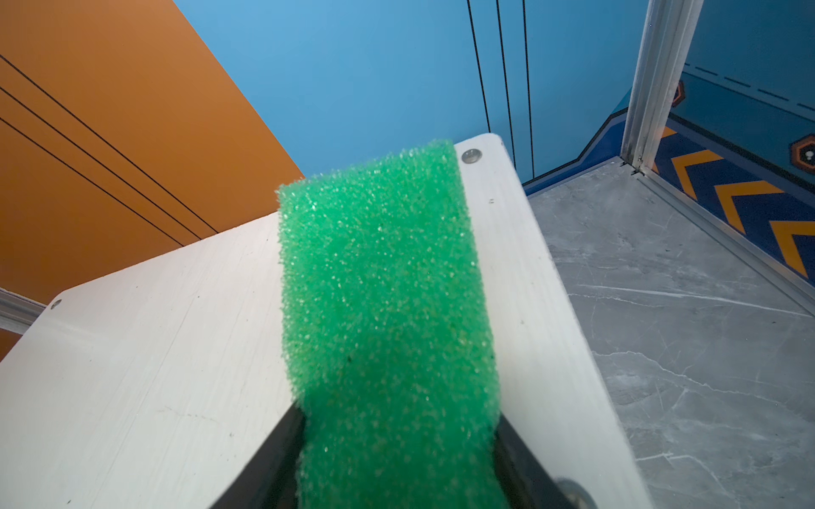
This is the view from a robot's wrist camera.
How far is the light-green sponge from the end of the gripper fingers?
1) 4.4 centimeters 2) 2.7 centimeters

2) 2.7 centimeters

